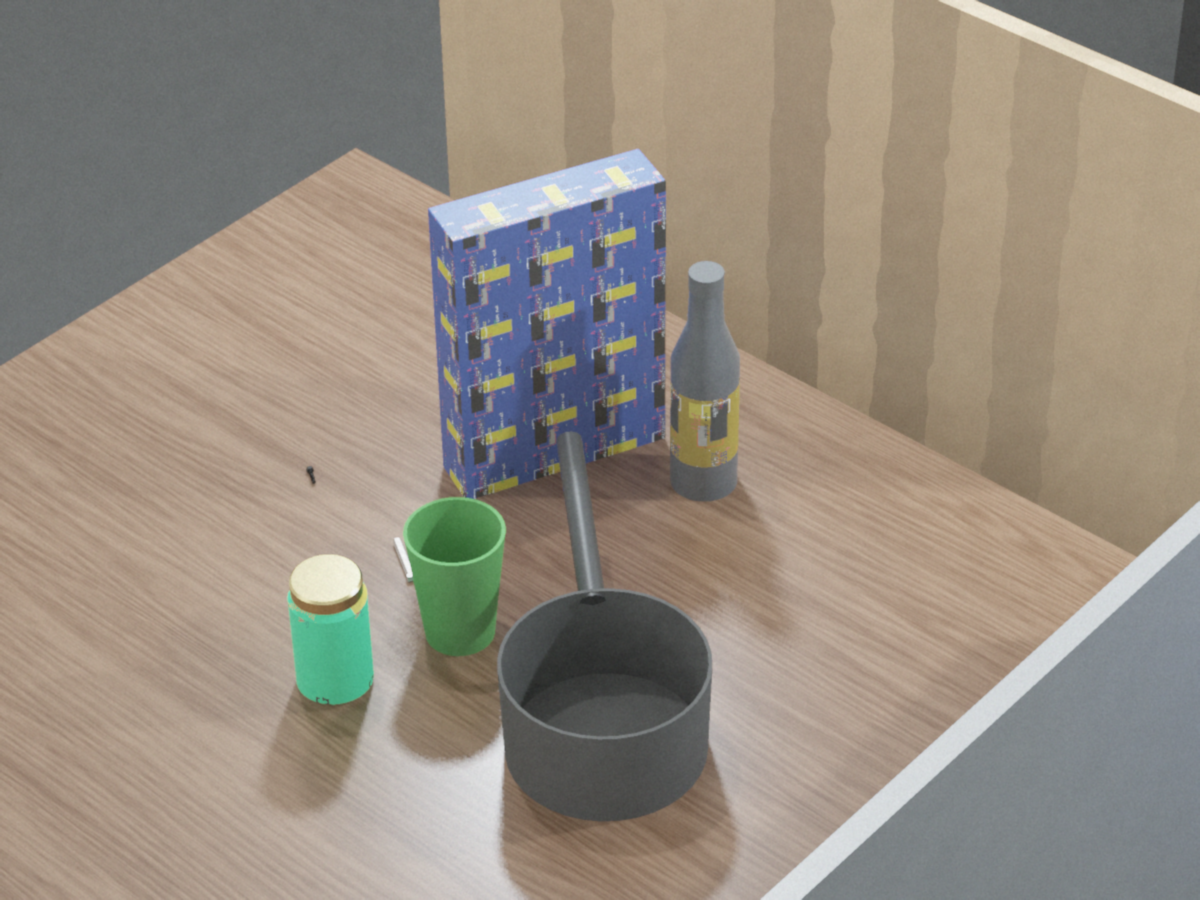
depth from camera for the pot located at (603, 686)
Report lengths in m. Around 2.50 m.
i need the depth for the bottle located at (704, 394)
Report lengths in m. Around 2.61 m.
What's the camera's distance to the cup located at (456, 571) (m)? Around 2.46 m.
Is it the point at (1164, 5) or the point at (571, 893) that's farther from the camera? The point at (1164, 5).
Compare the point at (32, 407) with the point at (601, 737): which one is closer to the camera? The point at (601, 737).
